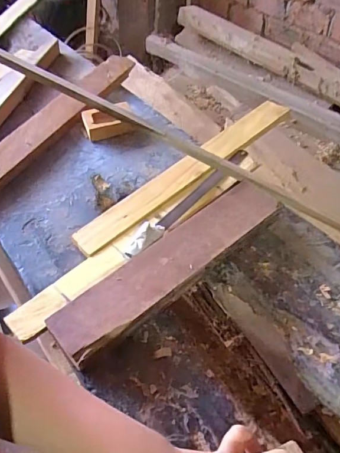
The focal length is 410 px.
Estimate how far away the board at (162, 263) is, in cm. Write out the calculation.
Endpoints: (58, 346), (268, 197)
True size ≈ 33.7 cm
Size in pixels = √((268 − 58)² + (346 − 197)²) = 257 px
Distance = focal length × true size ÷ size in pixels = 410 × 33.7 ÷ 257 = 53.8 cm
